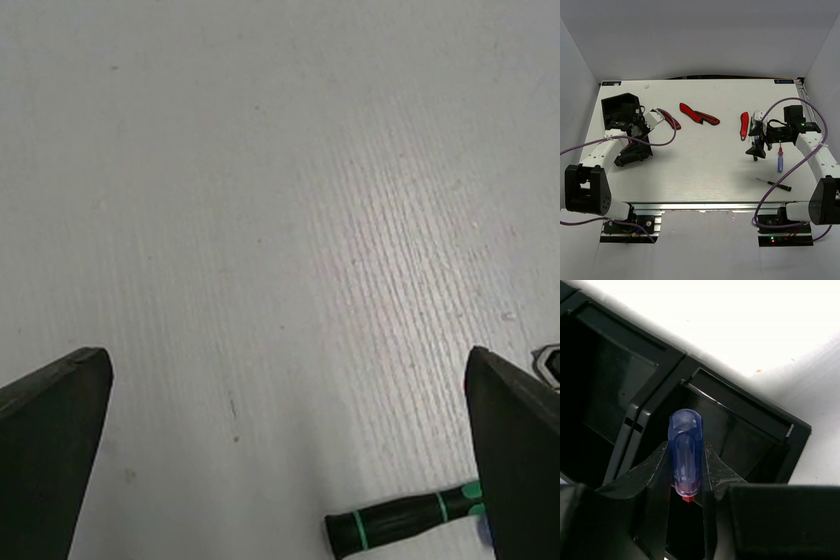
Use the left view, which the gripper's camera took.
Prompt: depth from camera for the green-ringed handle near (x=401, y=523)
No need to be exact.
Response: Close to 11 in.

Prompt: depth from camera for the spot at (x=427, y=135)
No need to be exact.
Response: Close to 12 in.

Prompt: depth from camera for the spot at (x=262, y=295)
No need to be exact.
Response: Close to 12 in.

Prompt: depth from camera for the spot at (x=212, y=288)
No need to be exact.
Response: Close to 12 in.

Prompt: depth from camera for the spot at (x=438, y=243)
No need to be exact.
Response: Close to 12 in.

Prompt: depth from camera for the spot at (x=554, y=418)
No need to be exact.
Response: Close to 4 in.

